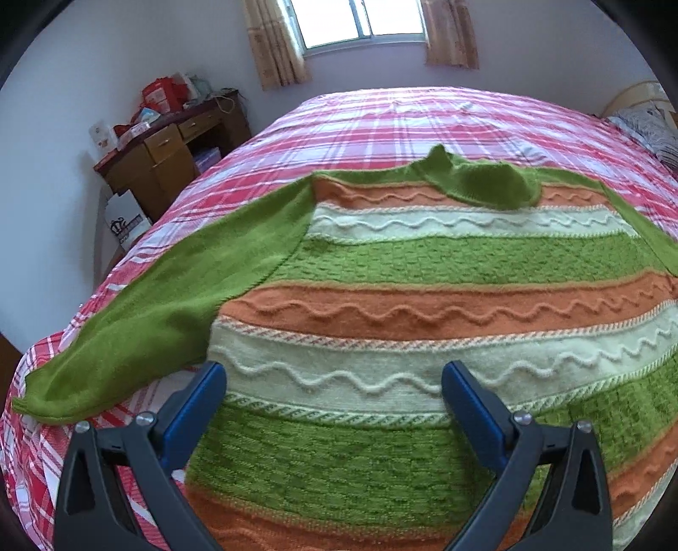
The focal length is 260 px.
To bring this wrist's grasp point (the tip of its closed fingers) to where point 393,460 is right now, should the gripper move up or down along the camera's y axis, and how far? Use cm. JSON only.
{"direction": "down", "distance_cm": 3.3}

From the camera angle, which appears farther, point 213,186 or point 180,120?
point 180,120

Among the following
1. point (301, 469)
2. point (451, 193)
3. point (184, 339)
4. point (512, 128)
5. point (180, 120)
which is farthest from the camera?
point (180, 120)

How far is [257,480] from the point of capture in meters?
0.09

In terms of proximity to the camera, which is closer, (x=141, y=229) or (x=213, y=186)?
(x=213, y=186)

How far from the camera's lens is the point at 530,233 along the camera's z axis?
14.9 cm

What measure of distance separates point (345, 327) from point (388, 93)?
946mm

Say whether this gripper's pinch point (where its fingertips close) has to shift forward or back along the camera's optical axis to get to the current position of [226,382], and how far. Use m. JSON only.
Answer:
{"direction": "back", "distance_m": 0.022}

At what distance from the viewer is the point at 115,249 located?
1255mm

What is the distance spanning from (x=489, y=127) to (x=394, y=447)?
486 mm

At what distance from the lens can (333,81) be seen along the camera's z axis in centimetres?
145.9

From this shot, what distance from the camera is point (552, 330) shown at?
0.10 metres

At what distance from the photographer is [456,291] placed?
13.1cm

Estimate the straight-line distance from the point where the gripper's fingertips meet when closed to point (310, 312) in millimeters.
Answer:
25

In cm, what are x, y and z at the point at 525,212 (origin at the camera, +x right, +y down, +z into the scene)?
(16.4, -6.4, 16.6)

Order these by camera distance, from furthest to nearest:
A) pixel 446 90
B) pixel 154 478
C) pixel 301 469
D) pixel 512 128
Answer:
pixel 446 90 → pixel 512 128 → pixel 301 469 → pixel 154 478

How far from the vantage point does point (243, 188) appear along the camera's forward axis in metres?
0.29

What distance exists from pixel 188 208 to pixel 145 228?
1.42 m

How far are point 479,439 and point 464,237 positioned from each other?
134mm

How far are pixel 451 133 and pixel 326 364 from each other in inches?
15.46

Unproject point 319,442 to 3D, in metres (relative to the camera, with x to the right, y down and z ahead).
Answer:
(-0.005, 0.064, 0.095)

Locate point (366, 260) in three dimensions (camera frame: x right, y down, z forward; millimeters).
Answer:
(22, -18, 162)

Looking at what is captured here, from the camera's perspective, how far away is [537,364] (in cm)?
8.9

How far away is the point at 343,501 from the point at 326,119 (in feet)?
2.07

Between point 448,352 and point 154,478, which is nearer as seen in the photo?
point 154,478

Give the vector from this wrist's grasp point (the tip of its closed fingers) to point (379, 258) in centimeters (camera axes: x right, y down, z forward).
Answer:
(3.1, -5.4, 3.0)

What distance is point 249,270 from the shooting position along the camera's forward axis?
6.74 inches
